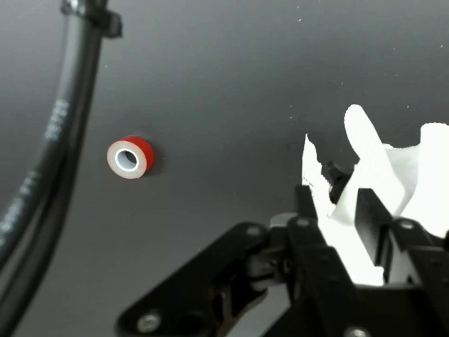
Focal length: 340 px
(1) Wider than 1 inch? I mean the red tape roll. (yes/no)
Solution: Yes
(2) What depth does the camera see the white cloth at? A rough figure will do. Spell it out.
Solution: Eight inches
